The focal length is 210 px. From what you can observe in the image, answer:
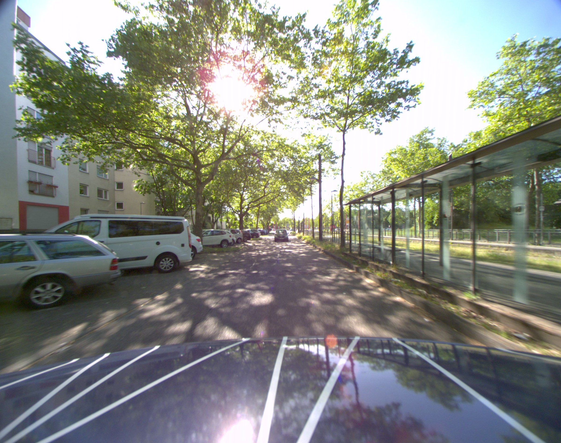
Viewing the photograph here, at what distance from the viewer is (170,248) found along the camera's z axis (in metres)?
7.74

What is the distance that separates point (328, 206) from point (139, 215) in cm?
5203

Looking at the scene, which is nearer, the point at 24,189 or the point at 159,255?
the point at 159,255

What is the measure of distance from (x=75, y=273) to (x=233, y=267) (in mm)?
5473

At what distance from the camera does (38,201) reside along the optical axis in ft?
64.8

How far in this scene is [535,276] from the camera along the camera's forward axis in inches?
243

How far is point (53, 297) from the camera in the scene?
4278 millimetres

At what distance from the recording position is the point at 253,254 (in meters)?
14.1

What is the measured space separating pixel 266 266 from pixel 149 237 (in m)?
4.68

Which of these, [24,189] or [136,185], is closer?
[24,189]

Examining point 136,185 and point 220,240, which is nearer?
point 220,240

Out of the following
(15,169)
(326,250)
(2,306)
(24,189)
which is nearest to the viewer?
(2,306)

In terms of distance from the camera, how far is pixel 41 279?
4216mm

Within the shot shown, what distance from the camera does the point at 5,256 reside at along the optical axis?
4.04 m

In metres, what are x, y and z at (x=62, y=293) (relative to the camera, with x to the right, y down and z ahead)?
(-4.41, 1.46, 4.37)

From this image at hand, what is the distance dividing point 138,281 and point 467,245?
19.2m

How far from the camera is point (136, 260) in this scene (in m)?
7.07

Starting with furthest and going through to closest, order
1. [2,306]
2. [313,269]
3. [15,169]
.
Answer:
[15,169]
[313,269]
[2,306]

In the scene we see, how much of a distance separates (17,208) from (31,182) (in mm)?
7109

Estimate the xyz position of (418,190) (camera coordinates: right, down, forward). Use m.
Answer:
(3.88, -0.86, 5.91)

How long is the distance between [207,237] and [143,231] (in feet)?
31.9

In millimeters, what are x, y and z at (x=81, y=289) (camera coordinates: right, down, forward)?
(-4213, 1451, 4558)

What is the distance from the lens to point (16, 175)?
561 inches
